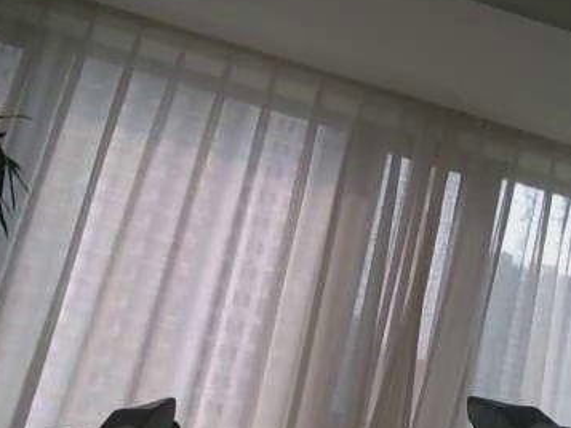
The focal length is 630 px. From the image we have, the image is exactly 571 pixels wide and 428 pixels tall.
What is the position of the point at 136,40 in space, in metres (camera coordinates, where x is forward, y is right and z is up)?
(2.575, -0.592, 0.688)

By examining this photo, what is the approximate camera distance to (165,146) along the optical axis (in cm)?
248.6

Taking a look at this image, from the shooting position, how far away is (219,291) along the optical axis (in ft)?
7.812

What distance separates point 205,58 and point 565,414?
6.601 feet

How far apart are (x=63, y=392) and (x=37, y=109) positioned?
42.34 inches

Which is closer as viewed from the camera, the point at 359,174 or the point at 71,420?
the point at 71,420

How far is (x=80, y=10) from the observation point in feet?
8.402

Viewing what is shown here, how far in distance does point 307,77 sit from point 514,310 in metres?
1.285

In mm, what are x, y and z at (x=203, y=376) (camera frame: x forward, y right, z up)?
(2298, -302, -603)

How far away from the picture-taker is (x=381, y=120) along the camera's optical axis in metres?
2.648

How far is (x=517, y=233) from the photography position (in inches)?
104.31

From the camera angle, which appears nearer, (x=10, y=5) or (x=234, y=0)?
(x=234, y=0)

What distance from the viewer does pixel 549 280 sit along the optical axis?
2.619 meters

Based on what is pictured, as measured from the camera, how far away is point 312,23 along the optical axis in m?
2.154

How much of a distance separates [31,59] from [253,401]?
5.158 ft

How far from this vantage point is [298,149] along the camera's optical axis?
100.92 inches

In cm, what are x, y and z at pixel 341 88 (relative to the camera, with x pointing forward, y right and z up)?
(265.2, 23.3, 51.5)

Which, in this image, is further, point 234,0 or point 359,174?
point 359,174

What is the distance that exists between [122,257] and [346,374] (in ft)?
3.139

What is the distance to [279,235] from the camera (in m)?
2.468

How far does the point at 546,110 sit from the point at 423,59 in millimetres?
518
